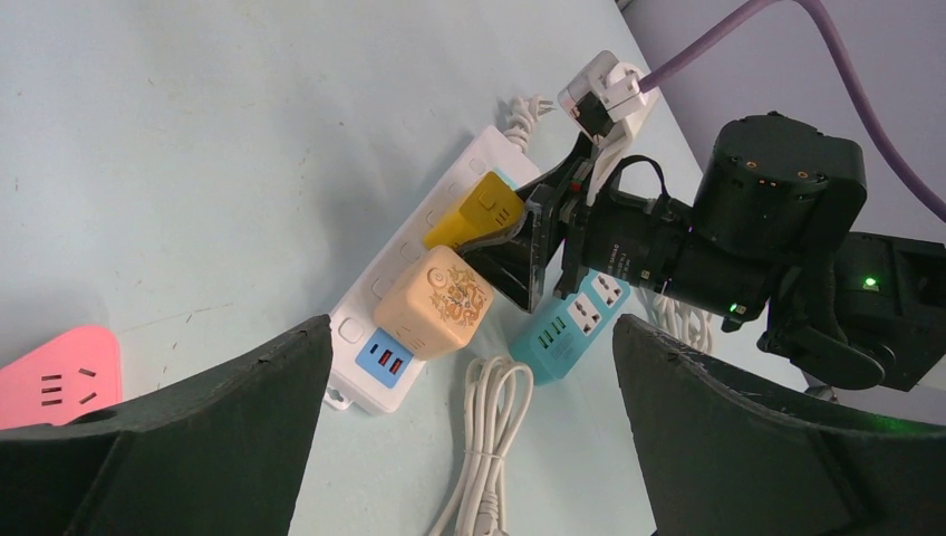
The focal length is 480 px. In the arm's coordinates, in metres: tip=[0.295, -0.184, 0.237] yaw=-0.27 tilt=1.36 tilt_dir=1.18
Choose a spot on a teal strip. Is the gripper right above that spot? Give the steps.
Teal strip: pixel (569, 324)
Going straight down, the gripper lands at: (303, 425)
Error right in the image ≈ 0.222 m
Error up in the image ≈ 0.104 m
Image right, in the arm's axes = (cos(yaw), sin(yaw)) = (cos(-0.27), sin(-0.27)) = (0.964, -0.267)
Image up, in the arm's axes = (-sin(yaw), cos(yaw)) = (0.267, 0.964)
Move = error right · image right + error up · image up = 0.222 · (0.964, -0.267) + 0.104 · (0.267, 0.964) = (0.242, 0.041) m
Goal = tip + move = (0.295, -0.184) + (0.242, 0.041) = (0.537, -0.143) m
Length of the move = √(0.242² + 0.041²) = 0.245 m
Lined up (within 0.02 m)? 0.245 ≥ 0.02, so no
